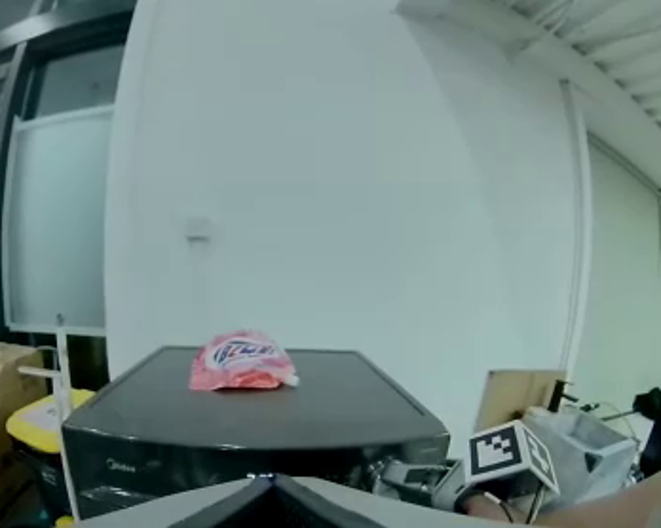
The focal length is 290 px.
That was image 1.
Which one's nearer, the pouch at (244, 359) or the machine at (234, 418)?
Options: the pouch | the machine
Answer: the machine
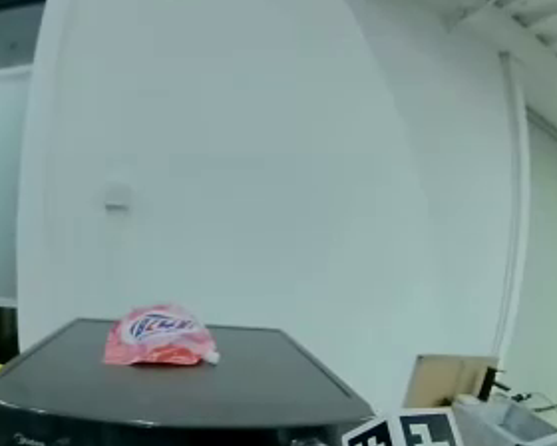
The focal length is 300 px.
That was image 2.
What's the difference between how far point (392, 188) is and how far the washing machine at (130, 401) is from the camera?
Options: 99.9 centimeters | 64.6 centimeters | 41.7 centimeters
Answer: 99.9 centimeters
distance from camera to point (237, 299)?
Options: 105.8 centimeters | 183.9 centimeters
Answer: 105.8 centimeters
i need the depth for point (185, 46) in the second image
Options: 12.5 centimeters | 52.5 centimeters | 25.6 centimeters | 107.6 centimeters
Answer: 107.6 centimeters
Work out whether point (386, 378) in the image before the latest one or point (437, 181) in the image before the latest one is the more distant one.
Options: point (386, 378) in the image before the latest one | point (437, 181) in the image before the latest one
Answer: point (437, 181) in the image before the latest one
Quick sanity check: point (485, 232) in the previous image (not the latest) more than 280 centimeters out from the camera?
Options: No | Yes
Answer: No
